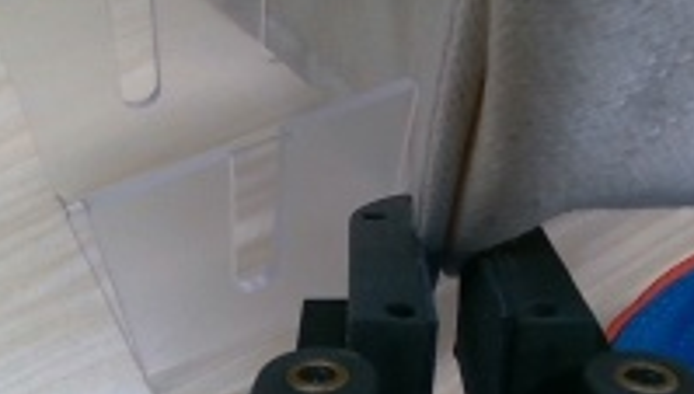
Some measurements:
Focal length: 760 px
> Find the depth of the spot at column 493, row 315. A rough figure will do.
Roughly 4 inches
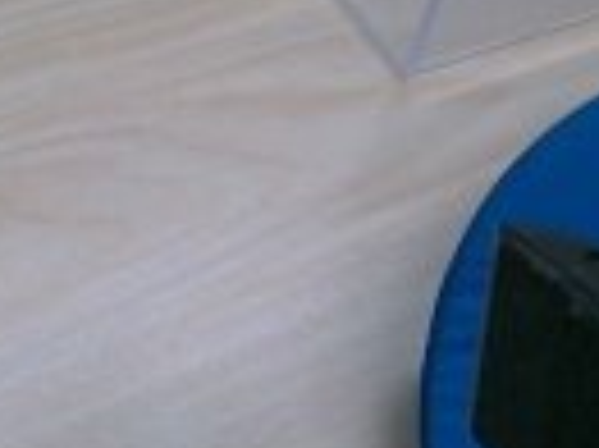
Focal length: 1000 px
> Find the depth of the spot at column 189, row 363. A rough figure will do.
Roughly 7 inches
